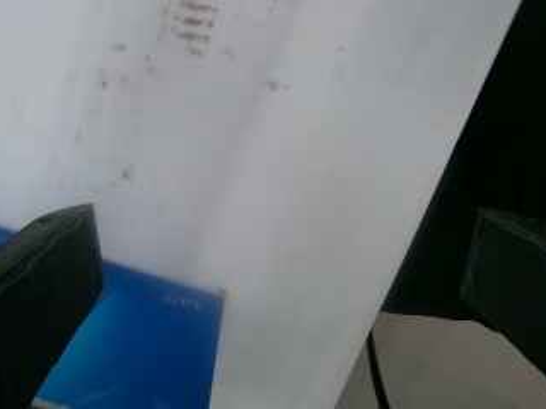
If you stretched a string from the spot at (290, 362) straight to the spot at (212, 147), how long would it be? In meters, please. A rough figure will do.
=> 0.22 m
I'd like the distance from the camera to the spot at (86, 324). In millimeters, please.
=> 231 mm
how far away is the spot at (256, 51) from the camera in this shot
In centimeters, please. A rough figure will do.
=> 29 cm
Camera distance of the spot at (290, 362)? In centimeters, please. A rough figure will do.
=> 36 cm
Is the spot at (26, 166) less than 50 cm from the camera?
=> Yes
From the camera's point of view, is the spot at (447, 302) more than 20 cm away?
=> Yes
